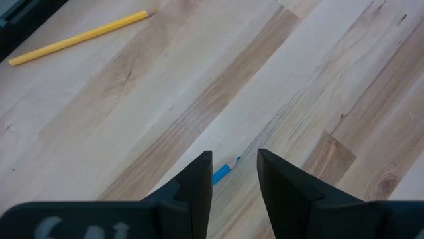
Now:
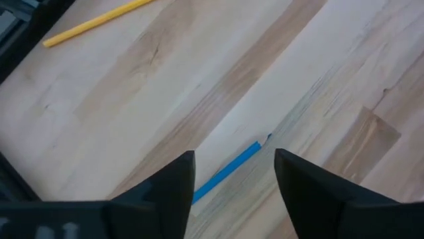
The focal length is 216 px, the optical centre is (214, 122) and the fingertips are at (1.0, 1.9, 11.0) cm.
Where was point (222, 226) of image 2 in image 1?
out of view
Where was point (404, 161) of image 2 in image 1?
[359, 182]
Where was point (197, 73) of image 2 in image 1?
[170, 96]
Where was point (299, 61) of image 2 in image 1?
[267, 87]
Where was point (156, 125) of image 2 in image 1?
[127, 147]
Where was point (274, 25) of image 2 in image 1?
[244, 53]
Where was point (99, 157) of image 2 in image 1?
[65, 180]
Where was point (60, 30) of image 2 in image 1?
[29, 48]
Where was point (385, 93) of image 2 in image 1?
[342, 119]
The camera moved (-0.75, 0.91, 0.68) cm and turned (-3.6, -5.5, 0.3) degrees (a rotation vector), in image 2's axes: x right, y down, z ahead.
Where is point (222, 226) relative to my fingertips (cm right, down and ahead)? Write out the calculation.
Same point in image 1: out of view, so can't triangulate
Depth by eye ~ 19.9 cm
Right of the camera = (x - centre x) * depth / focal length = (222 - 214) * 19.9 / 216 = 0.7 cm
Down from the camera = (y - centre y) * depth / focal length = (226 - 122) * 19.9 / 216 = 9.6 cm
From the fingertips = (right, down, depth) - fingertips = (0.7, 9.6, 19.9) - (1.0, 1.9, 11.0) = (-0.3, 7.7, 8.9) cm
If I closed now, would that point be between the fingertips? no
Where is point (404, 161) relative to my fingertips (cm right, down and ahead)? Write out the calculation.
Same point in image 1: (359, 182)
Lens distortion: small
Without the rotation = (359, 182) rotated by (3.6, 5.5, -0.3) degrees = (389, 171)
Shift in x = 389 - 404 = -15 px
Pixels from centre = 389 - 214 = 175 px
Depth = (focal length * move right - pixels from centre * move ahead) / shift = (216 * (-0.75) - 175 * 0.68) / (-15) = (-162 - 119) / (-15) = -281 / (-15) = 18.7 cm
Right of the camera ~ 16.7 cm
Down from the camera ~ 3.5 cm
From the fingertips = (right, down, depth) - fingertips = (16.7, 3.5, 18.7) - (1.0, 1.9, 11.0) = (15.7, 1.6, 7.7) cm
If I closed now, would that point be between the fingertips? no
